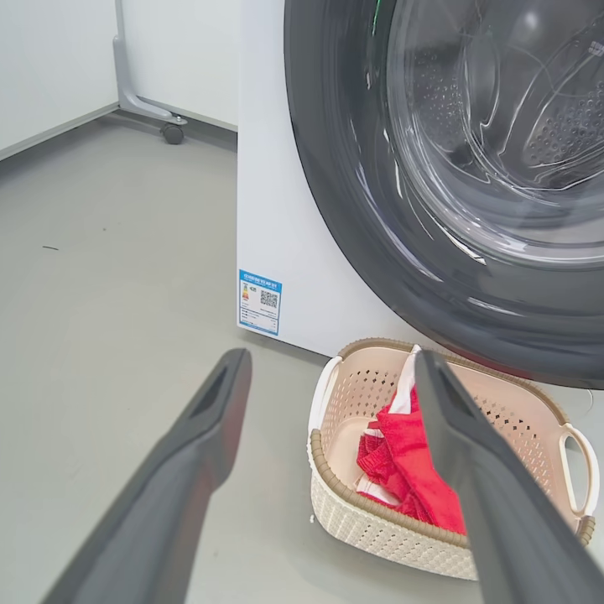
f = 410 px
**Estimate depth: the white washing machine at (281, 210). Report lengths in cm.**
Roughly 47.9 centimeters from the viewpoint.

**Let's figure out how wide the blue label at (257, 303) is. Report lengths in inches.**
Probably around 2.5 inches.

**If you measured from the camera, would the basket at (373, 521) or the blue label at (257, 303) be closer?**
Closer: the basket

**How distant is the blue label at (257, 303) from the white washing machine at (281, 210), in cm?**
roughly 16.7 centimeters

